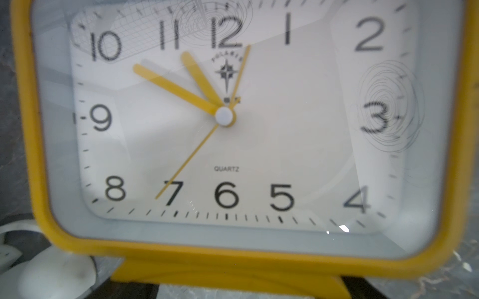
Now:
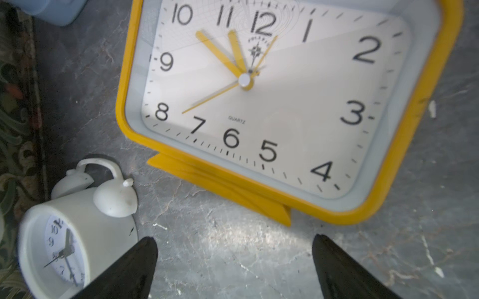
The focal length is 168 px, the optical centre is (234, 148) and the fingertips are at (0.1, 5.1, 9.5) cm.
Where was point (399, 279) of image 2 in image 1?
[429, 285]
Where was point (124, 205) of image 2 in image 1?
[74, 282]
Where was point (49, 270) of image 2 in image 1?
out of view
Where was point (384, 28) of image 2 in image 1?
[383, 3]
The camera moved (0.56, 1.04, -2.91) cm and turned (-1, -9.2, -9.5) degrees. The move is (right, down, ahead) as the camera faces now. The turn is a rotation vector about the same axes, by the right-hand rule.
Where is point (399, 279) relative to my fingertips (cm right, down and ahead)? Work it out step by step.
Match in image 1: (429, 285)
Lens distortion: small
Without the rotation = (429, 285) rotated by (1, 9.2, 9.5) degrees = (469, 349)
Disparity in x = 469 - 399 = 70 px
Pixels from centre = 469 - 234 = 235 px
Depth = (focal length * move right - pixels from centre * move ahead) / disparity = (168 * 0.56 - 235 * (-2.91)) / 70 = (94.08 - (-683.85)) / 70 = 777.93 / 70 = 11.1 cm
Right of the camera ~ 11.0 cm
Down from the camera ~ 8.1 cm
From the fingertips = (right, down, depth) - fingertips = (11.0, 8.1, 11.1) - (0.1, 5.1, 9.5) = (10.9, 3.0, 1.6) cm
Between the fingers? no
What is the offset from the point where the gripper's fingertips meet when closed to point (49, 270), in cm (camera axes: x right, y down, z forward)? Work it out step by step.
Match in image 1: out of view, so can't triangulate
Depth ~ 14.9 cm
Right of the camera ~ -16.5 cm
Down from the camera ~ 10.1 cm
From the fingertips = (right, down, depth) - fingertips = (-16.5, 10.1, 14.9) - (0.1, 5.1, 9.5) = (-16.6, 5.0, 5.4) cm
Between the fingers? no
